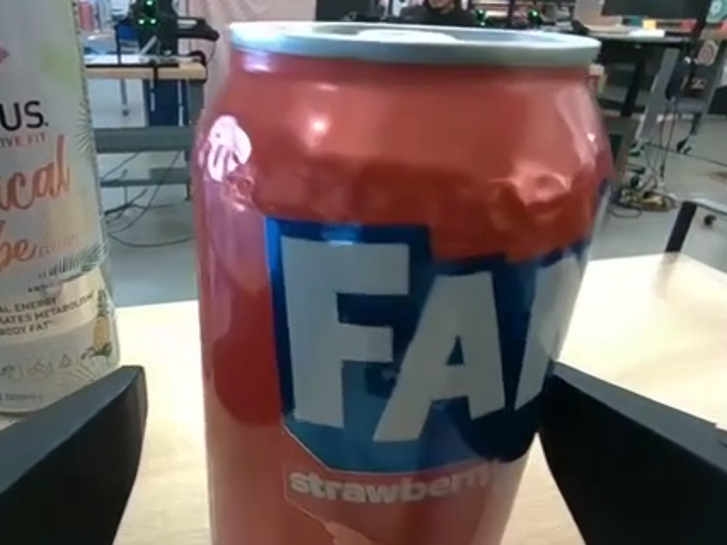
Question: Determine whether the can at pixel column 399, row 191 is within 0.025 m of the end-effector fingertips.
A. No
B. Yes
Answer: A

